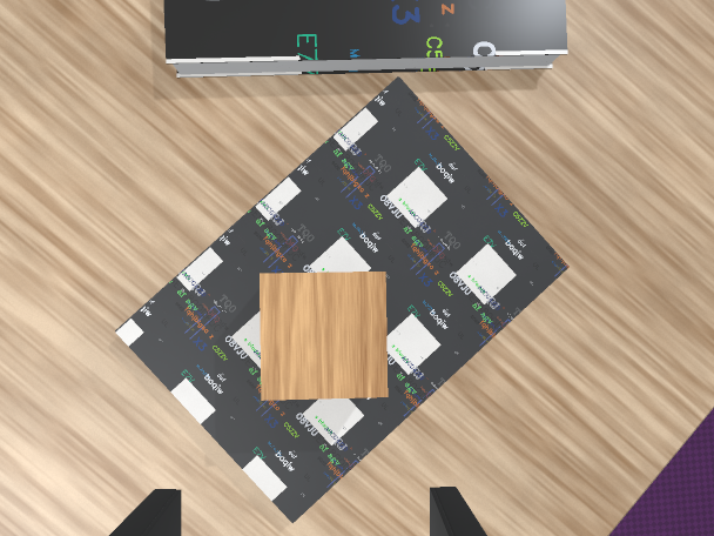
The scene depth at the book at pixel [347, 221] is 32 cm.
Taking depth into account, the book at pixel [347, 221] and the cube at pixel [323, 335] are 8 cm apart.
The z-distance from the camera to the surface at [80, 480] is 33 cm.
Measured from the camera, the farther of the surface at [415, 396] and the cube at pixel [323, 335] is the surface at [415, 396].
The distance between the lens and the surface at [348, 456] is 32 cm.
The surface at [363, 279] sits 26 cm from the camera.
